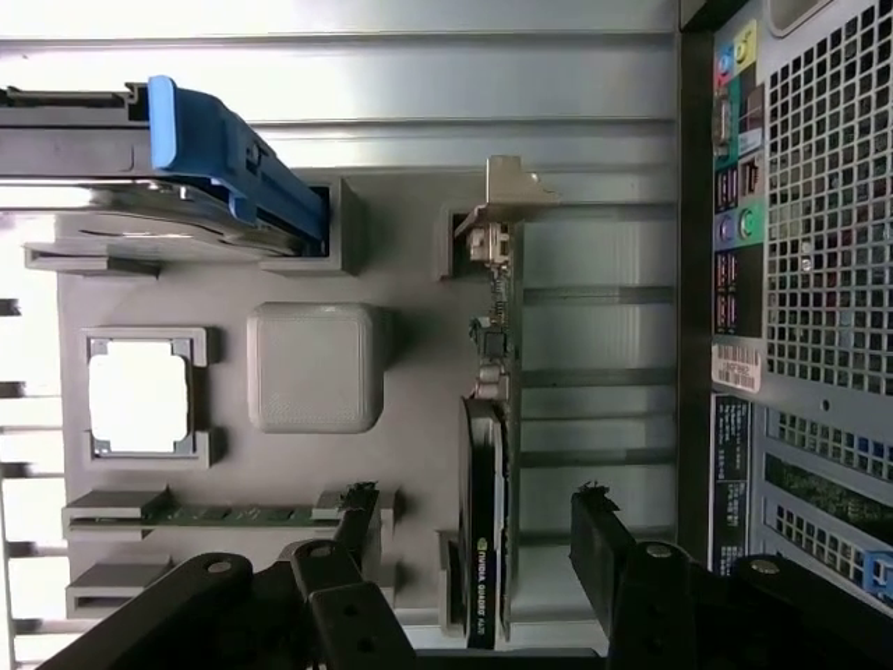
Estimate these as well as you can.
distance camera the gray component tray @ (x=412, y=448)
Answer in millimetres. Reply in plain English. In this image, the depth of the gray component tray @ (x=412, y=448) is roughly 263 mm.
